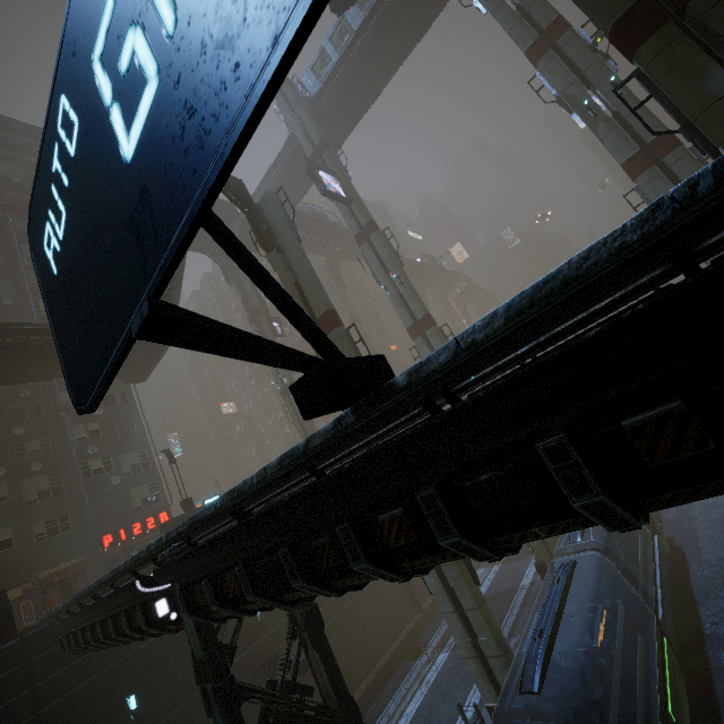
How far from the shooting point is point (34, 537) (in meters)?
24.6

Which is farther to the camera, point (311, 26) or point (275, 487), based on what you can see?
point (275, 487)

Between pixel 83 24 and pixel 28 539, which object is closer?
pixel 83 24

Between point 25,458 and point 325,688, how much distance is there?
94.9 ft

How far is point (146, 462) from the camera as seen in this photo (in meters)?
31.6

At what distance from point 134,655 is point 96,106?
2263 centimetres

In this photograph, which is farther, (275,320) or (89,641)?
(275,320)

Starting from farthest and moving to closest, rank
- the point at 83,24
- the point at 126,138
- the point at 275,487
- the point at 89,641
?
the point at 89,641, the point at 275,487, the point at 83,24, the point at 126,138

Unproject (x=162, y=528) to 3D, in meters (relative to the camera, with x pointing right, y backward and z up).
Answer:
(-11.83, -21.45, -9.89)

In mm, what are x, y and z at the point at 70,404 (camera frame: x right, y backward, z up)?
(-23097, -28703, -3364)

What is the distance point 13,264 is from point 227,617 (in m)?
40.3

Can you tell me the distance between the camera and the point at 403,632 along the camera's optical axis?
26359 mm

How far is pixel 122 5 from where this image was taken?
182 centimetres

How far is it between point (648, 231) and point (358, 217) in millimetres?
29679

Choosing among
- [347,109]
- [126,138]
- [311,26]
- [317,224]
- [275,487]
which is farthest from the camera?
[317,224]

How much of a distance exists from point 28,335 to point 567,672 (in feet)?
97.9

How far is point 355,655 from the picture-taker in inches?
929

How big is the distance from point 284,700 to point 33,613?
24818 millimetres

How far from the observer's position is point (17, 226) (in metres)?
33.0

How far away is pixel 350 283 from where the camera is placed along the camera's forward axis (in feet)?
230

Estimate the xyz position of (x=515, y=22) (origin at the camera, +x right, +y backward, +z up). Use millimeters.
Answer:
(8978, -21203, 19911)

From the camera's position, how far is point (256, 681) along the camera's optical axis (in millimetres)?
19156

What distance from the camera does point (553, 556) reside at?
22.4 metres
